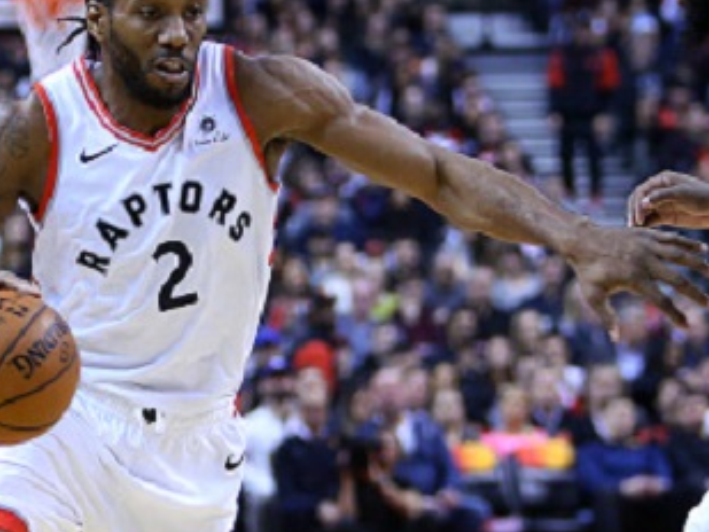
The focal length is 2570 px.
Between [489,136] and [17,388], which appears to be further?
[489,136]

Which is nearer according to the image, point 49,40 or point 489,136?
point 49,40

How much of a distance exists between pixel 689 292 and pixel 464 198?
666mm

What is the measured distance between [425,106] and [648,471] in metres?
4.58

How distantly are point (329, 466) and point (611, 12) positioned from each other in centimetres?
739

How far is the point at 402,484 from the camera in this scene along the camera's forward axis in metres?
14.9

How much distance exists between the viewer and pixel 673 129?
19425mm

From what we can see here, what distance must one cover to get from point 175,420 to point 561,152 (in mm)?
14719

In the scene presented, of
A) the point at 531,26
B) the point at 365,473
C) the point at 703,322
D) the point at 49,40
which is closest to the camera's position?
the point at 49,40

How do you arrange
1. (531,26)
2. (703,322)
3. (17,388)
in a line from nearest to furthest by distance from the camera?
1. (17,388)
2. (703,322)
3. (531,26)

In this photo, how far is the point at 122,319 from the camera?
533 centimetres

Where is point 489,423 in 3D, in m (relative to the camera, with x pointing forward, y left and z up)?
(15.67, -0.83, -0.96)

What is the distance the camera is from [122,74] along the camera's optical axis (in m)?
5.38

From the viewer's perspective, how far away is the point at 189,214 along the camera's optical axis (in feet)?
17.5

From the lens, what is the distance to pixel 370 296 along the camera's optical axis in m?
16.5

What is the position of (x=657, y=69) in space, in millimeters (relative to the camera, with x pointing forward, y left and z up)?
(20356, -2393, 1549)

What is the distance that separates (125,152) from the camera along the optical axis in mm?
5335

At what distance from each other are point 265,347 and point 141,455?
33.9 ft

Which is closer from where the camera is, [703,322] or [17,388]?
[17,388]

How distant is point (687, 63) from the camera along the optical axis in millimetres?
20495

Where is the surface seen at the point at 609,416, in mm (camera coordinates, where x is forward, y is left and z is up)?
(15283, -1519, -895)

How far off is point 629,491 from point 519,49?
7345 mm

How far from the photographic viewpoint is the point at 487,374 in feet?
52.2
